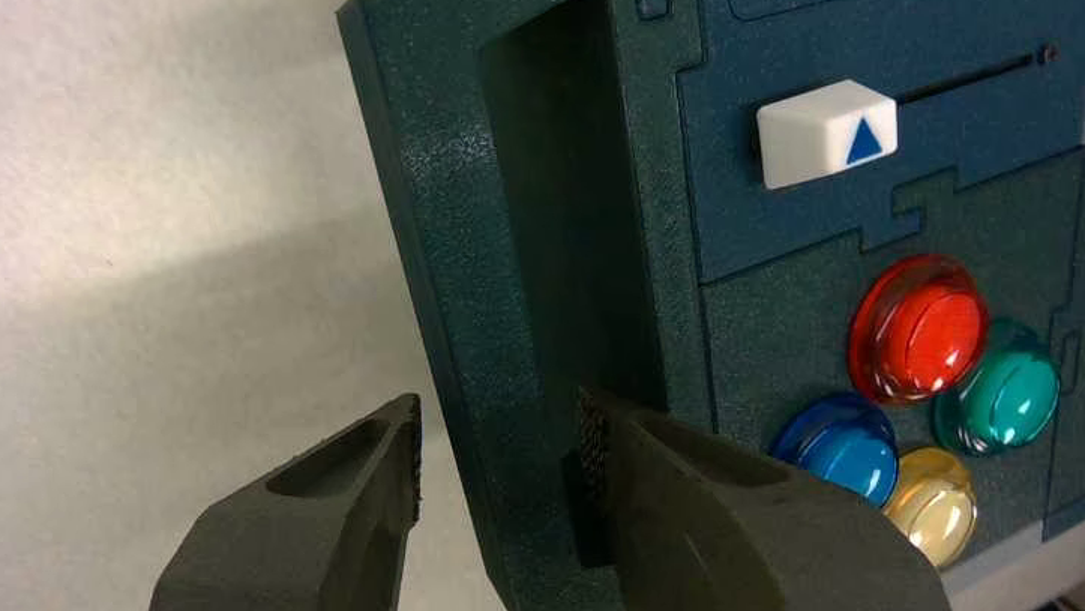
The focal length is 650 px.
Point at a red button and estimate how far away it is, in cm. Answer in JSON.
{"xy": [932, 335], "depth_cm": 12.6}
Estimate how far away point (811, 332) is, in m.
0.126
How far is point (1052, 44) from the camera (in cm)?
12.5
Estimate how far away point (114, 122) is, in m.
0.155
